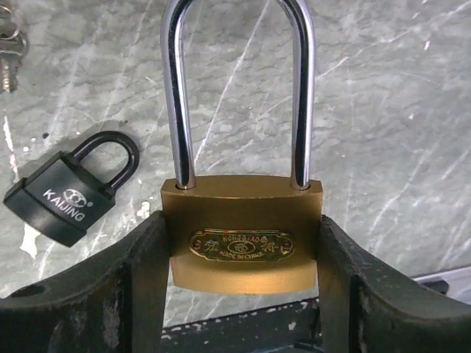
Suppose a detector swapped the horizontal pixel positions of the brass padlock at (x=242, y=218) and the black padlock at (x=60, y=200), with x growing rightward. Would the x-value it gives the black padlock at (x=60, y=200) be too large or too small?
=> too large
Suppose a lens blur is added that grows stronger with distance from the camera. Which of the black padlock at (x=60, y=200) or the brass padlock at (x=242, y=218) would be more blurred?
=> the black padlock
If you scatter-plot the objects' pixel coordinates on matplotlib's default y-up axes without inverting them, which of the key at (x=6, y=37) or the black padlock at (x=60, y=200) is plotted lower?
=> the key
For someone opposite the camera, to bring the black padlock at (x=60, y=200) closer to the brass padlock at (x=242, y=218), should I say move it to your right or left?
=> left
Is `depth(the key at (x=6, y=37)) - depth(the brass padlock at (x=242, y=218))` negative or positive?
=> positive
